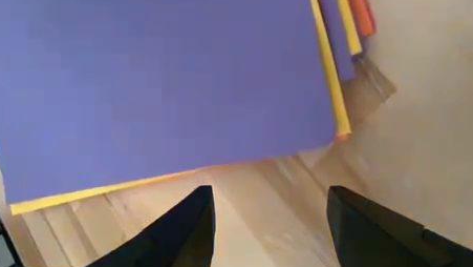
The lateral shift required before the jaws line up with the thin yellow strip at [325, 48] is 1.9 centimetres to the right.
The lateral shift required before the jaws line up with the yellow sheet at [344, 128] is 2.6 centimetres to the right.
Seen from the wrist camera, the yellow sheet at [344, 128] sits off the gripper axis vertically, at 1.8 centimetres up.
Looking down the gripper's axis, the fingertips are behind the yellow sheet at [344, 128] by 2.1 centimetres.
